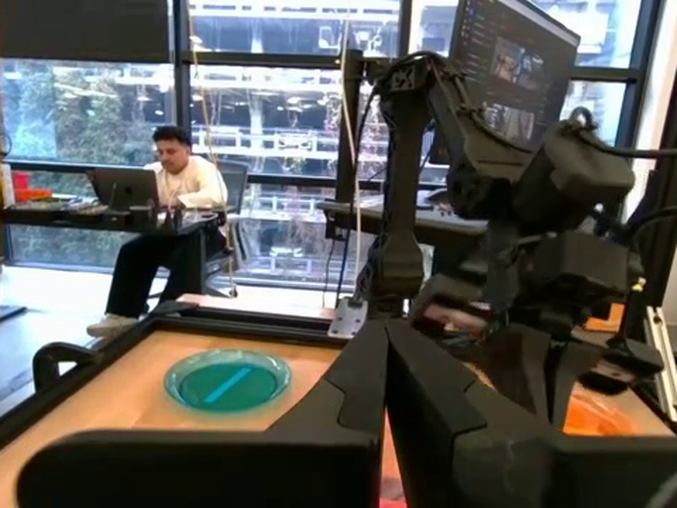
<question>The spot at pixel column 471, row 287 — depth?
[1] 69 cm
[2] 34 cm</question>
<answer>2</answer>
<question>When you look at this picture and think about how far things are from the camera, which would you say is nearer, the spot at pixel column 291, row 105 or the spot at pixel column 502, row 64?
[1] the spot at pixel column 291, row 105
[2] the spot at pixel column 502, row 64</question>
<answer>2</answer>
<question>What distance separates the spot at pixel column 134, row 277 from the spot at pixel column 481, row 442?
[1] 117 cm
[2] 249 cm</question>
<answer>2</answer>
<question>depth of the spot at pixel column 21, row 384
[1] 204 cm
[2] 101 cm
[3] 414 cm</question>
<answer>1</answer>
<question>Work out how far the spot at pixel column 11, row 236 is from the camera's viewpoint.
[1] 341 cm
[2] 84 cm
[3] 169 cm</question>
<answer>1</answer>
<question>So how far is the spot at pixel column 502, row 64 from the spot at pixel column 291, row 105?
[1] 230 cm
[2] 436 cm</question>
<answer>1</answer>
